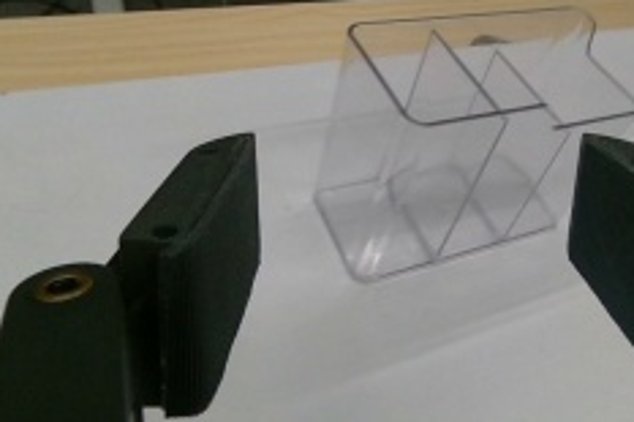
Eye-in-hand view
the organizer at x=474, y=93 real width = 5.3 inches
